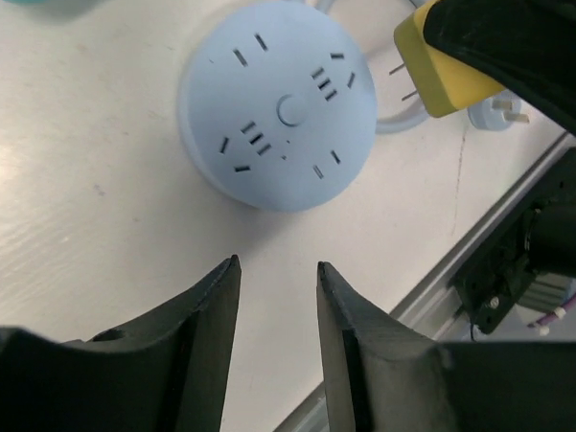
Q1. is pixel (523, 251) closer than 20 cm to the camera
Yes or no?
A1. No

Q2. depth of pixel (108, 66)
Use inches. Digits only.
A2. 6.8

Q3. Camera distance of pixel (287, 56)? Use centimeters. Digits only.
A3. 18.2

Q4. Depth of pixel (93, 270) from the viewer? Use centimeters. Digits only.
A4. 17.9

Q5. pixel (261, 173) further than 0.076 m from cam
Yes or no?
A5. Yes

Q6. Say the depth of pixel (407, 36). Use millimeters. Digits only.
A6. 147

